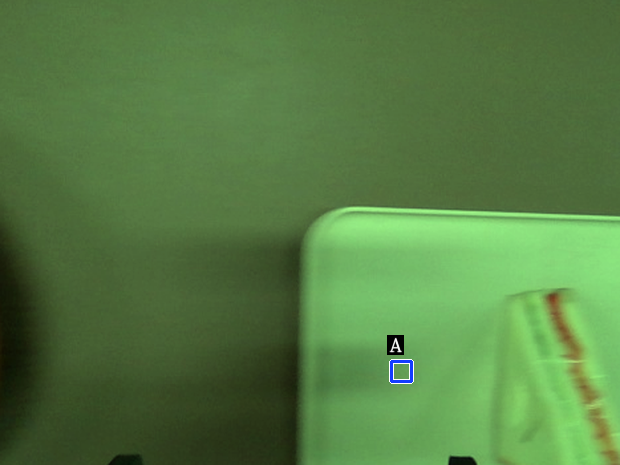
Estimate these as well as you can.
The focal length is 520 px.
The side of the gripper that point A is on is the right.
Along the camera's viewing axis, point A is 40.0 centimetres out.
